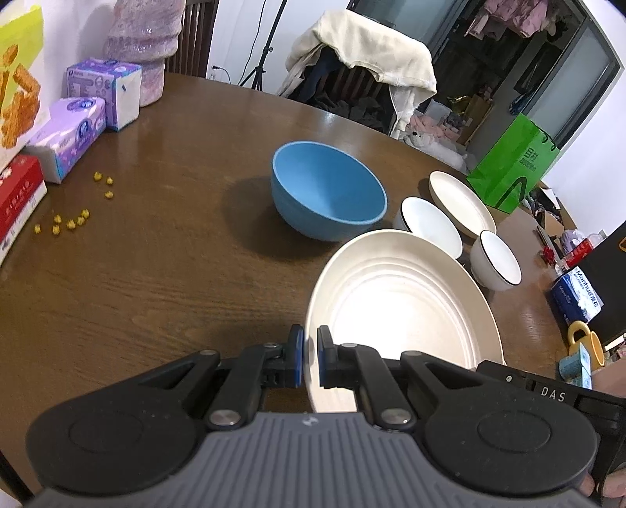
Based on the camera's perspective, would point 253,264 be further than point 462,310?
Yes

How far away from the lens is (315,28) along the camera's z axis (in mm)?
942

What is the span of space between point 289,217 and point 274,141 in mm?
230

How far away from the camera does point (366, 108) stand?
1272mm

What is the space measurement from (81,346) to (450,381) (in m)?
0.284

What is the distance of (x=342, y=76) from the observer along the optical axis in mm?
1178

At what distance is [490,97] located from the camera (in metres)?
3.063

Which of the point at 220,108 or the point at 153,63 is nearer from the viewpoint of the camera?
the point at 153,63

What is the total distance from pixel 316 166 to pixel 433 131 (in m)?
3.432

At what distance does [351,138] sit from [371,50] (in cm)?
83.7

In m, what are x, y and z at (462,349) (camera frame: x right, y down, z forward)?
(0.131, 0.076, 0.222)

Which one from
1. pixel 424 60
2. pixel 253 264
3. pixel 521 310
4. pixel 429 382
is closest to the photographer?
pixel 429 382

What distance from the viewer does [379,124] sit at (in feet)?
4.253

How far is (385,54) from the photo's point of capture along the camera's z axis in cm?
105.9

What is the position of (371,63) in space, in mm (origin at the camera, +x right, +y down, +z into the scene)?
(279, -915, 1106)

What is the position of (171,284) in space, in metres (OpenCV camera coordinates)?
(-0.142, 0.023, 0.272)

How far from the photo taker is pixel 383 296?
0.705 ft

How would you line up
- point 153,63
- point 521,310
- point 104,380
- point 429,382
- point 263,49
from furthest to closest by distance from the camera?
point 263,49
point 521,310
point 153,63
point 104,380
point 429,382

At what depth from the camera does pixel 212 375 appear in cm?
8.3

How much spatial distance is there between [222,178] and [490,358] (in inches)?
15.16

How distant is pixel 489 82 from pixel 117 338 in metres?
4.631

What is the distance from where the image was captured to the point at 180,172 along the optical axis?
1.189 ft
